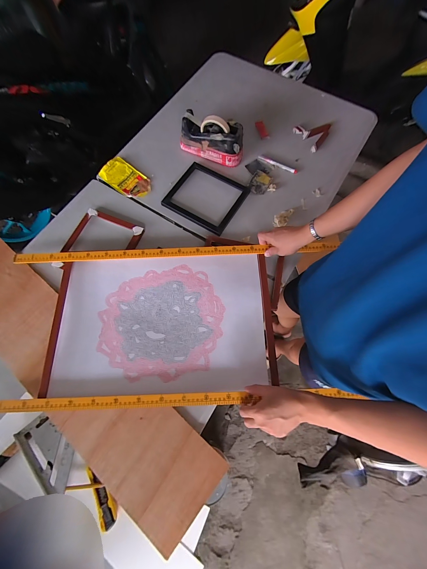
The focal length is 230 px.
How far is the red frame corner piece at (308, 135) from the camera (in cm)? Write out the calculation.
Edges: (292, 130), (330, 129)
True size ≈ 13.1 cm
Apparent size = √((330 − 292)² + (130 − 129)²) = 38 px
Distance = focal length × true size ÷ apparent size = 230 × 13.1 ÷ 38 = 79.3 cm
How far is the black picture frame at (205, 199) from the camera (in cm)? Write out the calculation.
Edges: (177, 181), (235, 213)
True size ≈ 20.9 cm
Apparent size = √((235 − 177)² + (213 − 181)²) = 66 px
Distance = focal length × true size ÷ apparent size = 230 × 20.9 ÷ 66 = 72.8 cm
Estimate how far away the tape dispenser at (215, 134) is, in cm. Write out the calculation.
Edges: (181, 128), (243, 148)
True size ≈ 20.7 cm
Apparent size = √((243 − 181)² + (148 − 128)²) = 65 px
Distance = focal length × true size ÷ apparent size = 230 × 20.7 ÷ 65 = 73.2 cm
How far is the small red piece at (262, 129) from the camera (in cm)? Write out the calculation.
Edges: (257, 121), (266, 139)
True size ≈ 6.9 cm
Apparent size = √((266 − 257)² + (139 − 121)²) = 20 px
Distance = focal length × true size ÷ apparent size = 230 × 6.9 ÷ 20 = 79.3 cm
